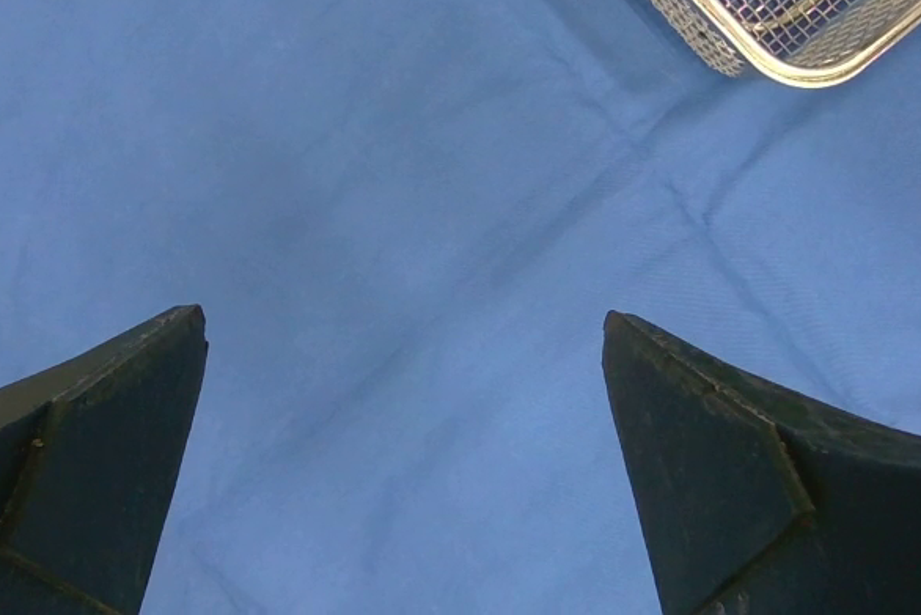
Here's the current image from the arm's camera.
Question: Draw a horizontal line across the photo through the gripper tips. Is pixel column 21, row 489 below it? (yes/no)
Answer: yes

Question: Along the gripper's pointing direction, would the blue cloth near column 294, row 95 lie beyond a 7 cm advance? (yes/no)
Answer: yes

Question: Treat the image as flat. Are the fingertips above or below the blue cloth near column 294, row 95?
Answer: below

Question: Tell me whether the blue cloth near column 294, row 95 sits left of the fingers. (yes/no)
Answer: yes

